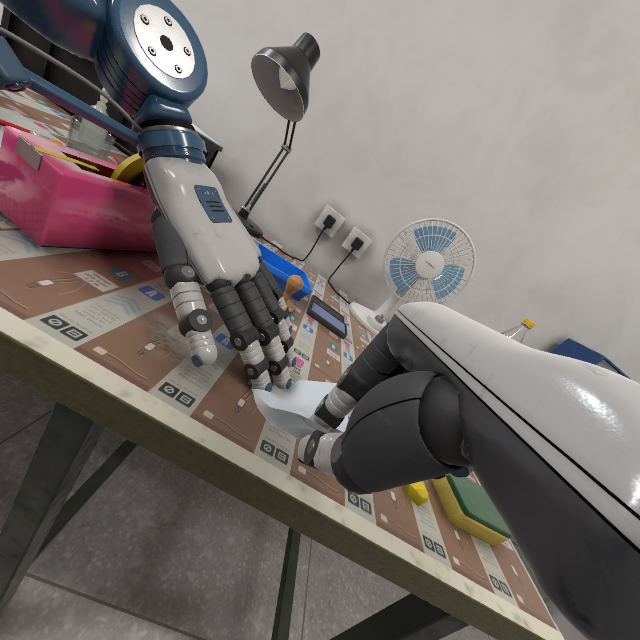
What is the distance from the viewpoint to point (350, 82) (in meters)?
0.850

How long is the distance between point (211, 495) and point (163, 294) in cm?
85.2

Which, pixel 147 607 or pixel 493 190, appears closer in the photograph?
pixel 147 607

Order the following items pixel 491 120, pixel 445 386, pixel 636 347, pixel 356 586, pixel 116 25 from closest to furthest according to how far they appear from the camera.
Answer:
pixel 445 386, pixel 116 25, pixel 491 120, pixel 356 586, pixel 636 347

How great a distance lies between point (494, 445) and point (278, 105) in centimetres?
79.0

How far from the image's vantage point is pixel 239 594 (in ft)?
2.413

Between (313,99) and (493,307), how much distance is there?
1.030 meters

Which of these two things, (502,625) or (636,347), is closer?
(502,625)

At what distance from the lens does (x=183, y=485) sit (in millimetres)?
856

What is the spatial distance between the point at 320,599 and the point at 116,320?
110.2 cm

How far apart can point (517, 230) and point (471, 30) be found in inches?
25.00

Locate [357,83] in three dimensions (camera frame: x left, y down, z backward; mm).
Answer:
(-122, -769, -850)

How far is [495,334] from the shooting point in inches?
3.96

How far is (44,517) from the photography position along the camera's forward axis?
331 millimetres

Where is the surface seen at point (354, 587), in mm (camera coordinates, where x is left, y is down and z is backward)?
(-124, 965, -943)

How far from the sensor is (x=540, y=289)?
1.044m

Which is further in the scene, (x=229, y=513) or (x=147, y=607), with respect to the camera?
(x=229, y=513)

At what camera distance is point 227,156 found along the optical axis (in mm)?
948

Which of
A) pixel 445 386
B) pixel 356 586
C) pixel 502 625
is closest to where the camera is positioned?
pixel 445 386

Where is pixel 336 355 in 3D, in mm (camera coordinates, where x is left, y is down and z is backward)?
(-33, 71, -523)

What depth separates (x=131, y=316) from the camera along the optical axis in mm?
271

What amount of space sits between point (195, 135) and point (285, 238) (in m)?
0.785

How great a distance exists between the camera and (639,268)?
3.259 ft
